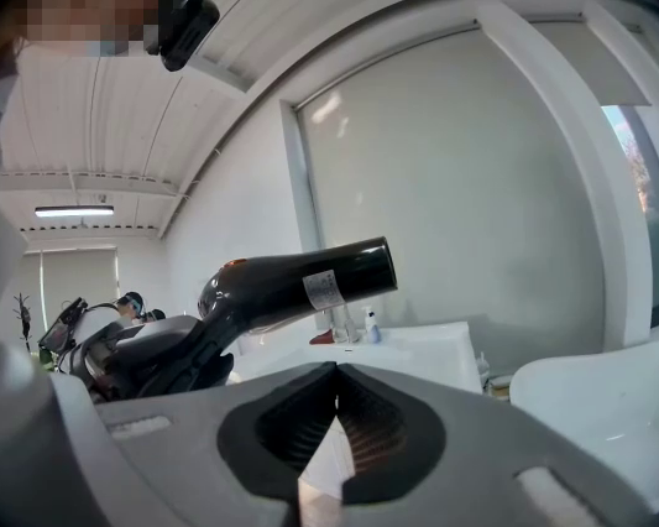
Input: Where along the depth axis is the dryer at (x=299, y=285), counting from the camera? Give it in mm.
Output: Close to 158 mm.
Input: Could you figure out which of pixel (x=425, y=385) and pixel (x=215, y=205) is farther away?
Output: Pixel (x=215, y=205) is further.
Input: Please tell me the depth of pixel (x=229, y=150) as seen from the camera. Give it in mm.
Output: Depth: 1672 mm.
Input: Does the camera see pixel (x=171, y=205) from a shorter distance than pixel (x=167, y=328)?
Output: no
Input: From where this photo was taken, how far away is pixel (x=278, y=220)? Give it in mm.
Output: That's 1225 mm.
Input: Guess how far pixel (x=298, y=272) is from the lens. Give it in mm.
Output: It's roughly 161 mm from the lens.
